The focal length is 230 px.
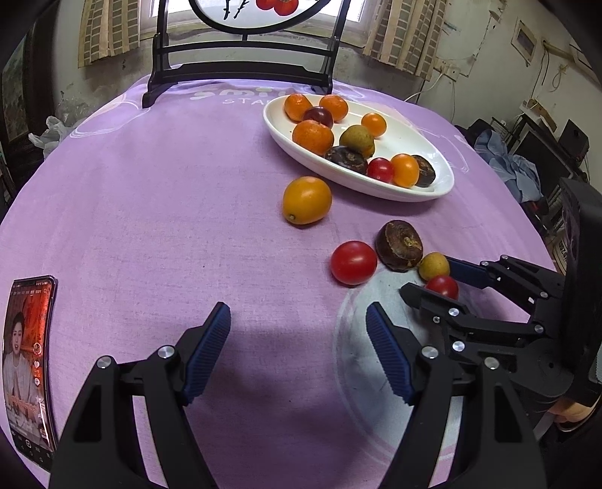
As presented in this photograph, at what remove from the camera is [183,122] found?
0.252m

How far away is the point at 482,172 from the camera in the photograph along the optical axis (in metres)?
0.359

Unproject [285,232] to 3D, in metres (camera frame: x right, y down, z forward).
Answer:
(-0.009, -0.012, 0.175)

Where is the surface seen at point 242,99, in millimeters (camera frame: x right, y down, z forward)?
(-90, -241, 311)

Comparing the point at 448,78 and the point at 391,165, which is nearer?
the point at 391,165

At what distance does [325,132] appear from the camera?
0.703 ft

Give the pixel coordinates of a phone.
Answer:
(28, 361)

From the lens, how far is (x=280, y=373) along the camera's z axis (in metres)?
0.116

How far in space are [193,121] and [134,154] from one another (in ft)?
0.319

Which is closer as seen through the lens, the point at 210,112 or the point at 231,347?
the point at 231,347

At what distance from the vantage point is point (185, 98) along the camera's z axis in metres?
0.310

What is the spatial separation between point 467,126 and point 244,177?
5.041 ft

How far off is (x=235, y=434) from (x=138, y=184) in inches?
8.47

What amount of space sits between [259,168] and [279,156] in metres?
0.032

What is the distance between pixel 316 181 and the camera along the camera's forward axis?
170mm

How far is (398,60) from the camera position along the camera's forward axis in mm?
631

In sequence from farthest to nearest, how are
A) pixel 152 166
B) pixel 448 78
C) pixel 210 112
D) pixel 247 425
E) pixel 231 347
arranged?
pixel 448 78, pixel 210 112, pixel 152 166, pixel 231 347, pixel 247 425

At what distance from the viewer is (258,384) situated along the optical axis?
0.358ft
